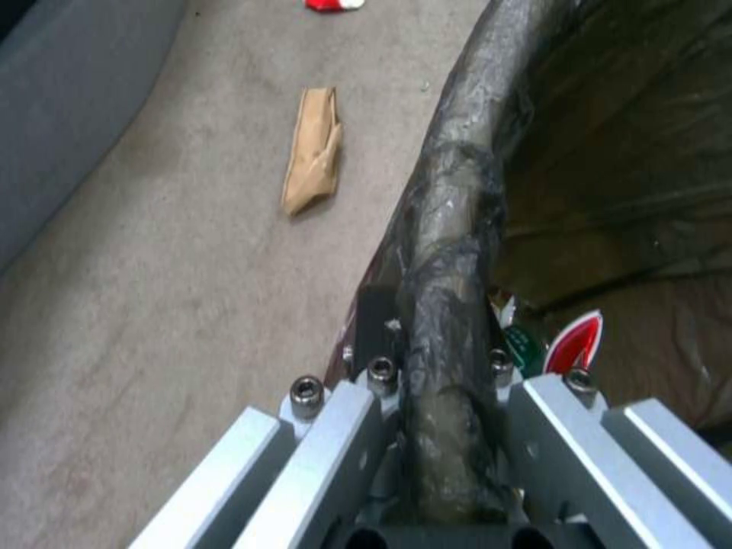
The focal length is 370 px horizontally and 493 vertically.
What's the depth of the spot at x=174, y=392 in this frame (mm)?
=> 486
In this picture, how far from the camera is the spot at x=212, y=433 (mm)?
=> 464
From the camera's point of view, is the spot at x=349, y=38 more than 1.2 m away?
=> No
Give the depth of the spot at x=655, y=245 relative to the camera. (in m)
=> 0.263
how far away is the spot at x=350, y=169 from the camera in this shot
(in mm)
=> 645
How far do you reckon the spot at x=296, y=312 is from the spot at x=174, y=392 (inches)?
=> 6.9
